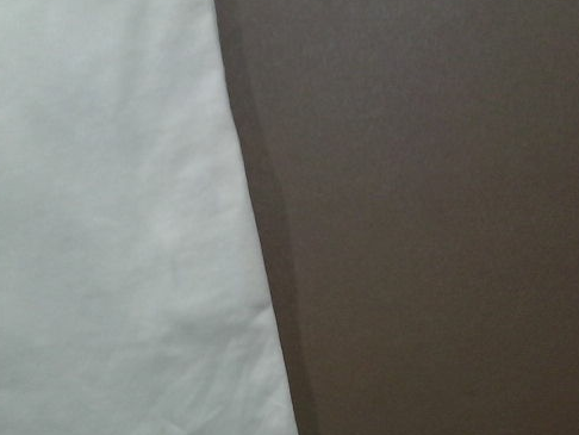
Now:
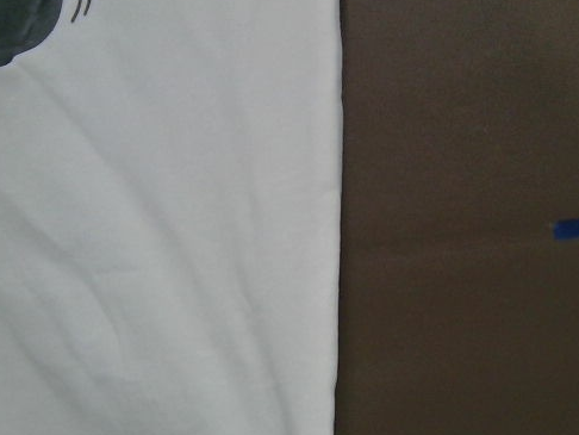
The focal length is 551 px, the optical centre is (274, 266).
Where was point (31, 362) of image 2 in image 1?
out of view
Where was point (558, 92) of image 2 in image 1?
out of view
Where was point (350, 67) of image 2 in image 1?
[315, 393]
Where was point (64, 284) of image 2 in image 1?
out of view
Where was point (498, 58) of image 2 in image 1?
[535, 393]
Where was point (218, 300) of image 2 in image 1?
out of view
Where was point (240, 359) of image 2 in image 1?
out of view
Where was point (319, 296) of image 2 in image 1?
out of view
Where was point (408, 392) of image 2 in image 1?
out of view
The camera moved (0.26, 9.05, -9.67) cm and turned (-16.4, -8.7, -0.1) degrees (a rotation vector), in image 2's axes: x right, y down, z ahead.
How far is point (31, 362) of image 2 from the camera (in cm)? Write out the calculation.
Match in image 1: out of view, so can't triangulate
Depth by eye ≈ 33.2 cm
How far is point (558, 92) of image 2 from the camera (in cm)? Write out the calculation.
Match in image 1: out of view, so can't triangulate
Depth by eye ≈ 26.0 cm
